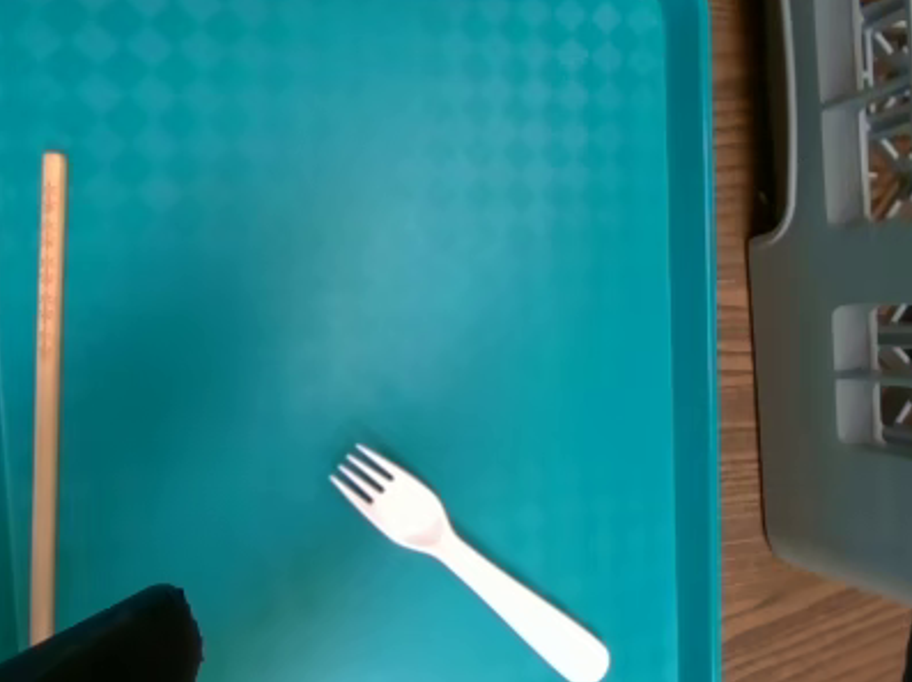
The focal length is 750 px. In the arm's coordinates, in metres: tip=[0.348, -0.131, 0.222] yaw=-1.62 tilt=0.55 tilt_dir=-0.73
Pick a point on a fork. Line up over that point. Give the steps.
Fork: pixel (380, 487)
Spot straight below the gripper: (353, 425)
Error right in the picture ≈ 0.010 m
Error up in the picture ≈ -0.027 m
Picture right, in the arm's axes = (cos(yaw), sin(yaw)) = (cos(-1.62), sin(-1.62)) = (-0.049, -0.999)
Picture up, in the arm's axes = (-sin(yaw), cos(yaw)) = (0.999, -0.049)
Move = error right × picture right + error up × picture up = 0.010 × (-0.049, -0.999) + (-0.027) × (0.999, -0.049) = (-0.027, -0.009) m
Goal = tip + move = (0.348, -0.131) + (-0.027, -0.009) = (0.321, -0.140) m
Distance to move = √((-0.027)² + (-0.009)²) = 0.028 m
Lined up before moving (within 0.02 m)? 0.028 ≥ 0.02, so no
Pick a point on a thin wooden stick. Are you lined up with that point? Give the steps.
Thin wooden stick: pixel (53, 164)
Spot straight below the gripper: (353, 425)
Error right in the picture ≈ -0.105 m
Error up in the picture ≈ 0.097 m
Picture right, in the arm's axes = (cos(yaw), sin(yaw)) = (cos(-1.62), sin(-1.62)) = (-0.049, -0.999)
Picture up, in the arm's axes = (-sin(yaw), cos(yaw)) = (0.999, -0.049)
Move = error right × picture right + error up × picture up = -0.105 × (-0.049, -0.999) + 0.097 × (0.999, -0.049) = (0.102, 0.100) m
Goal = tip + move = (0.348, -0.131) + (0.102, 0.100) = (0.450, -0.031) m
Distance to move = √(0.102² + 0.100²) = 0.143 m
Lined up (within 0.02 m)? 0.143 ≥ 0.02, so no
